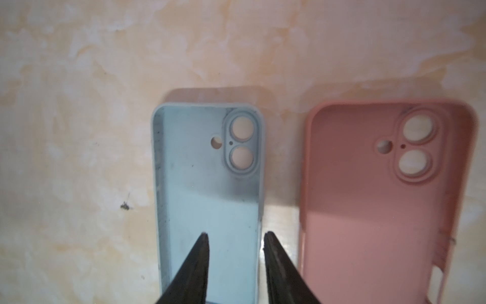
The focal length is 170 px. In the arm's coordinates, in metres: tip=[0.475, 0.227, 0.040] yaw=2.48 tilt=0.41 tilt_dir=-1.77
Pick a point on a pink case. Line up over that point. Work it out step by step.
Pink case: pixel (381, 196)
Spot straight below the gripper: (243, 223)
Error right in the picture: about 0.080 m
Error up in the picture: about 0.024 m
Picture right, in the arm's axes = (cos(yaw), sin(yaw)) = (cos(2.48), sin(2.48)) = (-0.789, 0.614)
Picture up, in the arm's axes = (-sin(yaw), cos(yaw)) = (-0.614, -0.789)
Move = error right * picture right + error up * picture up = 0.080 * (-0.789, 0.614) + 0.024 * (-0.614, -0.789) = (-0.078, 0.030) m
Target = tip + move = (0.475, 0.227) + (-0.078, 0.030) = (0.397, 0.257) m
Length of the move = sqrt((-0.078)^2 + 0.030^2) = 0.084 m
Already lined up (within 0.02 m)? 0.084 >= 0.02, so no
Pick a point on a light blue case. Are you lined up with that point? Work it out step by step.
Light blue case: pixel (210, 196)
Spot straight below the gripper: (243, 223)
Error right in the picture: about -0.023 m
Error up in the picture: about 0.016 m
Picture right, in the arm's axes = (cos(yaw), sin(yaw)) = (cos(2.48), sin(2.48)) = (-0.789, 0.614)
Picture up, in the arm's axes = (-sin(yaw), cos(yaw)) = (-0.614, -0.789)
Move = error right * picture right + error up * picture up = -0.023 * (-0.789, 0.614) + 0.016 * (-0.614, -0.789) = (0.008, -0.027) m
Target = tip + move = (0.475, 0.227) + (0.008, -0.027) = (0.483, 0.200) m
Length of the move = sqrt(0.008^2 + (-0.027)^2) = 0.028 m
Lined up (within 0.02 m)? 0.028 >= 0.02, so no
